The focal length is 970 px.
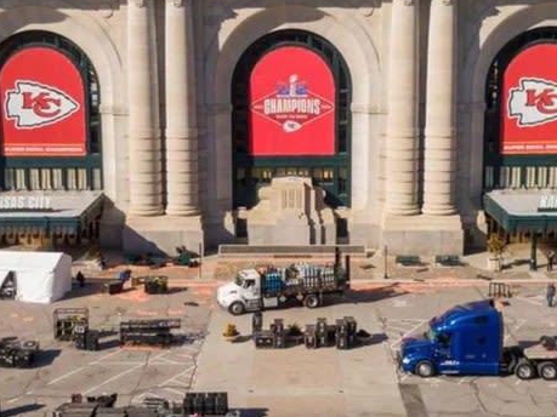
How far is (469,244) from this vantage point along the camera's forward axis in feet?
187

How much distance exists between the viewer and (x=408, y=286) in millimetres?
50399

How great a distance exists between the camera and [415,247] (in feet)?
181

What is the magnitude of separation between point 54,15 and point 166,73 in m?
7.34

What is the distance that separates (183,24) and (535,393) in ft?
94.5

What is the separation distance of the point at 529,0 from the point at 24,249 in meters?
32.0

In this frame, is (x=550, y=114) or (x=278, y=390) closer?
(x=278, y=390)

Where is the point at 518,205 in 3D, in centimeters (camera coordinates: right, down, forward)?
(1341, -17, 5429)

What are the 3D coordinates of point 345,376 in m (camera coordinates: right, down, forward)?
(2.60, 6.55, 37.82)

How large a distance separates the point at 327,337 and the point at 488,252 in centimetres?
1798

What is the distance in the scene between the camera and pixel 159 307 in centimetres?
4725

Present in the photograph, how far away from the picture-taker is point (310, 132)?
5750cm

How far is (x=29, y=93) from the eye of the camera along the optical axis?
56.8 m

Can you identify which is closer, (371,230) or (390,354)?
(390,354)

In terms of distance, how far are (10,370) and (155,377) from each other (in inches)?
239

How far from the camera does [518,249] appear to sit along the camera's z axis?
56.4 meters

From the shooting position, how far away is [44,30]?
2191 inches

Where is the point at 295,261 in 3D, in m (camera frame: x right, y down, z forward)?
(0.95, 2.97, 54.47)

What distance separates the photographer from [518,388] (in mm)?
36632

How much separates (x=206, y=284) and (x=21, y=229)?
424 inches

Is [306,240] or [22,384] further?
[306,240]
